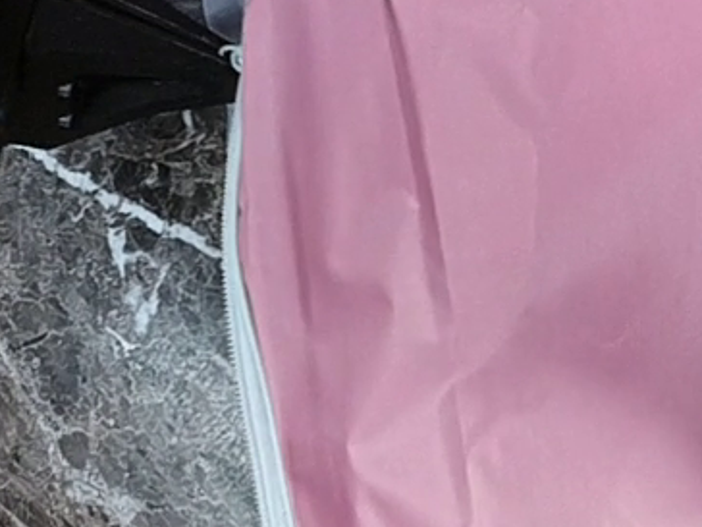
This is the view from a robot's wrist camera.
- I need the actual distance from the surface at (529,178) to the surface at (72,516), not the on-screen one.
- My estimate is 21.5 cm.
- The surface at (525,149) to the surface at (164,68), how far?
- roughly 11.2 cm
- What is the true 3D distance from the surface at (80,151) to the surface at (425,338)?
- Looks like 16.9 cm.
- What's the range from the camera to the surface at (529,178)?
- Depth: 18.0 cm.
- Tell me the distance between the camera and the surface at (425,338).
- About 18.1 cm.
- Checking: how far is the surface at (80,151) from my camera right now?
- Its depth is about 25.9 cm.
